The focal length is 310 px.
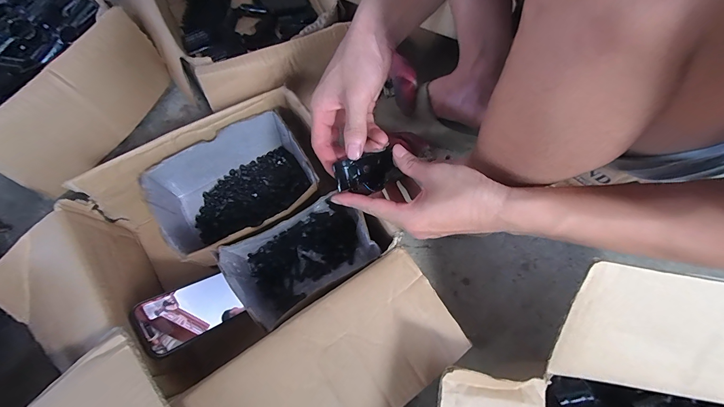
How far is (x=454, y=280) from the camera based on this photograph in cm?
50.2

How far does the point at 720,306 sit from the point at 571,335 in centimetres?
13.5

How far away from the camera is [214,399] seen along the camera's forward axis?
12.08 inches

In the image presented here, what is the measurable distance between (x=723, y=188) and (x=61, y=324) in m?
0.666

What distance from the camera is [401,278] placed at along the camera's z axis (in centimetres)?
36.0

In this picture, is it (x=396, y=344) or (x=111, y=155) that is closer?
(x=396, y=344)

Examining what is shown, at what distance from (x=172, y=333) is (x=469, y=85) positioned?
20.72 inches

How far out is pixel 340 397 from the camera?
320 millimetres

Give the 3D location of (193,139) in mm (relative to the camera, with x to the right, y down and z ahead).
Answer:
(-240, -91, 445)

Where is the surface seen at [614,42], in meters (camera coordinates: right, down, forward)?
(0.128, -0.081, 0.158)

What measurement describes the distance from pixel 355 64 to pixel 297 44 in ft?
0.818

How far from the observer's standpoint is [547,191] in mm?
276

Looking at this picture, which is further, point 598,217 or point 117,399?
point 117,399

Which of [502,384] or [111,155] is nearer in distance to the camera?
[502,384]

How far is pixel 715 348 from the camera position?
313 mm

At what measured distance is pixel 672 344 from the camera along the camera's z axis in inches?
12.37

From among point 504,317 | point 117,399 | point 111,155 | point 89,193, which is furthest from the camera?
point 111,155

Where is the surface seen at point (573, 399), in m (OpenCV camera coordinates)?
(0.226, 0.210, 0.336)

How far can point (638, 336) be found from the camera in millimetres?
315

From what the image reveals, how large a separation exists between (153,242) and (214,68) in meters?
0.285

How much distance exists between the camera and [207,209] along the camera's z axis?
0.501 m

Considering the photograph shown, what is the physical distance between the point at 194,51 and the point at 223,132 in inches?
11.71

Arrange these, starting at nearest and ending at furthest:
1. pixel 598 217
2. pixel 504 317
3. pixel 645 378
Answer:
pixel 598 217 → pixel 645 378 → pixel 504 317
